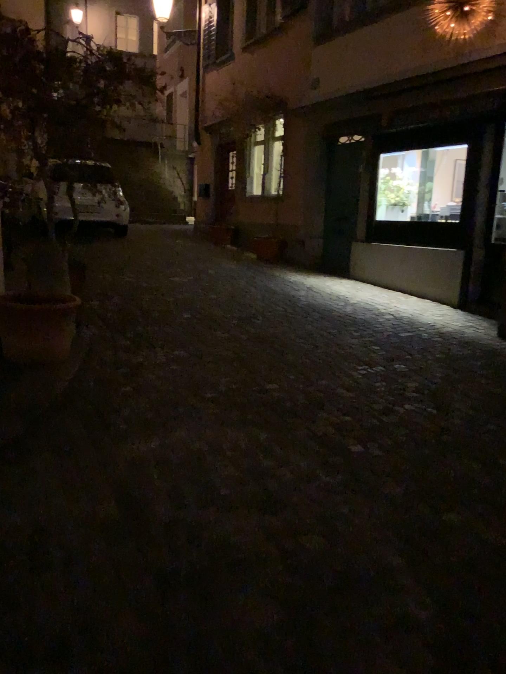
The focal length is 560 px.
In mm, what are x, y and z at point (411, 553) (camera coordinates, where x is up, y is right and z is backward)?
(-853, 607, -2135)

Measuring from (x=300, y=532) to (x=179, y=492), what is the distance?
1.89 ft

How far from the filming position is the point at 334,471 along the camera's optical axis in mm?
2746

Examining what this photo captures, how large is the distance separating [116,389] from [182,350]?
2.98ft

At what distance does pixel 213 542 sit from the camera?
2154 millimetres

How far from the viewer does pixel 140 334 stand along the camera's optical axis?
4801 millimetres

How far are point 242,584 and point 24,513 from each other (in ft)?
3.14

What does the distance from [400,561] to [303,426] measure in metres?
1.20

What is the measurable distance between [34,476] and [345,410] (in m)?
1.82

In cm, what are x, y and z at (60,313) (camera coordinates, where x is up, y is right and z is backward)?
(11, -131, -382)

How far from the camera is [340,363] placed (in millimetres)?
4301

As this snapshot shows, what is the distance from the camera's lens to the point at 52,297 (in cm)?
380

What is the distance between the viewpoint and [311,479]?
105 inches

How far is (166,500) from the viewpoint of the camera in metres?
2.42

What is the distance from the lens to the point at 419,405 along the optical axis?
11.8ft

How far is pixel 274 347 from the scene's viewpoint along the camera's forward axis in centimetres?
462

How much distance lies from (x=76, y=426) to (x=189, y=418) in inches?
25.0

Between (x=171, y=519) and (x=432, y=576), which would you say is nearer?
(x=432, y=576)

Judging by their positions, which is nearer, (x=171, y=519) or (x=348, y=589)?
(x=348, y=589)

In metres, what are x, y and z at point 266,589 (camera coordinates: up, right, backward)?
(-0.89, 0.05, -1.90)
